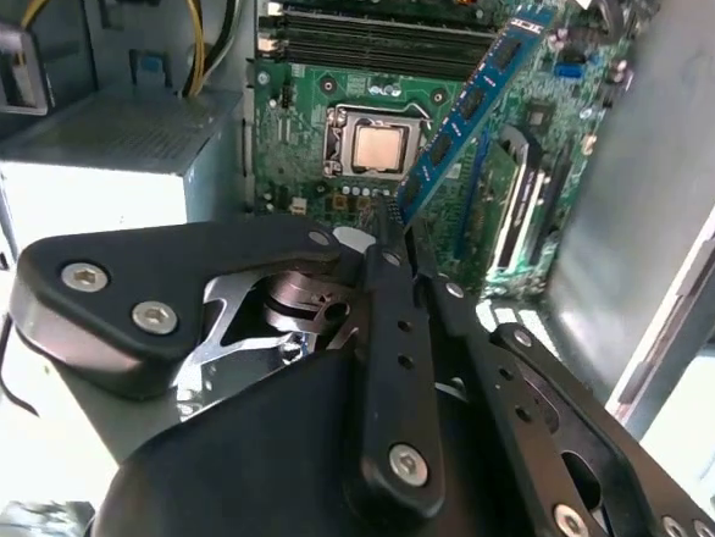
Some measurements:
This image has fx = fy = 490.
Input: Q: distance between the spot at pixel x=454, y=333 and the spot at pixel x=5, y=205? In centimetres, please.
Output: 20.6 cm
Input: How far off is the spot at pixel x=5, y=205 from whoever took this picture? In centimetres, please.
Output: 20.8 cm
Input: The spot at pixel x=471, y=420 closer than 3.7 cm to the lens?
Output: no
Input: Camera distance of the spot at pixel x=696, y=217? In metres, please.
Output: 0.250 m
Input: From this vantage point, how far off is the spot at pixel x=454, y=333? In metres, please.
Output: 0.108 m
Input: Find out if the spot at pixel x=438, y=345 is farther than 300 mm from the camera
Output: no
